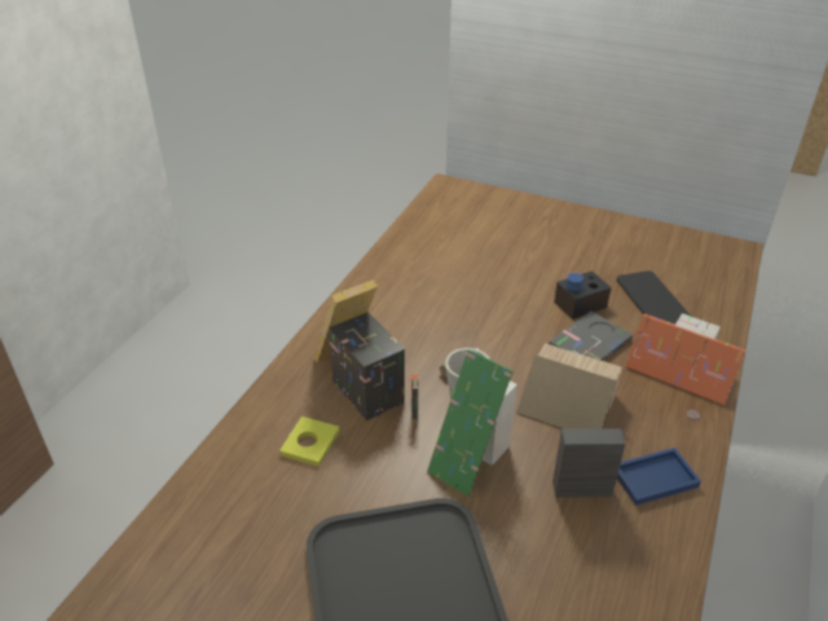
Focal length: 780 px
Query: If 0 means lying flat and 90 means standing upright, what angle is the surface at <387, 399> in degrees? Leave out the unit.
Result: 90
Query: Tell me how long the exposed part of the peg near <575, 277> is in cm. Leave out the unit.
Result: 1.8
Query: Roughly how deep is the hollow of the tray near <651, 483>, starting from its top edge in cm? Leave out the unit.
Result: 0.8
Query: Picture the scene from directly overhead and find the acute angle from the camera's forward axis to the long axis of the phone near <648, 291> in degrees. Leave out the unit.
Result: 15
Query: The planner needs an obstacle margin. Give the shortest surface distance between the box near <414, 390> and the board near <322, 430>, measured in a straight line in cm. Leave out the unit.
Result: 10.4
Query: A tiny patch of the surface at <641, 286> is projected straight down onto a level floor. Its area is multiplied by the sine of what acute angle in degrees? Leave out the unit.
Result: 90
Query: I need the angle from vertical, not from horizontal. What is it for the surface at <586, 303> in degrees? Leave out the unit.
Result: 1
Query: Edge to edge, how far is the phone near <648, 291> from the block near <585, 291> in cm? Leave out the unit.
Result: 4.9
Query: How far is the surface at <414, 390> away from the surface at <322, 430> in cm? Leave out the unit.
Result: 14.2
